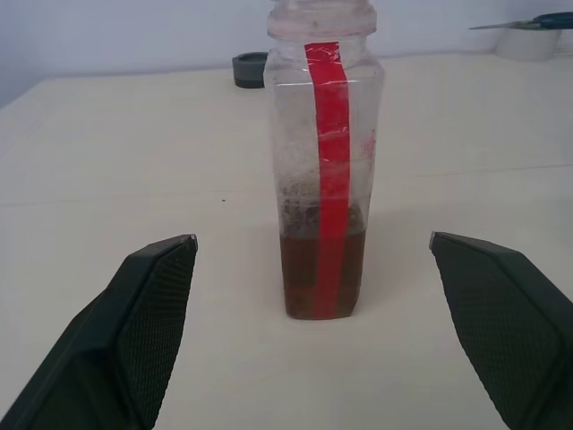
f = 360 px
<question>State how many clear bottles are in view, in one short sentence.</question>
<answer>There is one clear bottle in view.</answer>
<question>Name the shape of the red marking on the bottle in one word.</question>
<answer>Stripe</answer>
<question>Along the optical axis, what's the offset from the spot at <534, 398> to the drink @ <317, 273>?</question>
<answer>0.116 m</answer>
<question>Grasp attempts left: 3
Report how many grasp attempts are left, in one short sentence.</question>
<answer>There are 3 grasp attempts left.</answer>
<question>distance between the spot at <271, 26> and the drink @ <317, 273>?</question>
<answer>0.114 m</answer>
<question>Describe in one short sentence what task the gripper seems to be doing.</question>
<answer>The gripper seems to be lining up to grasp the bottle.</answer>
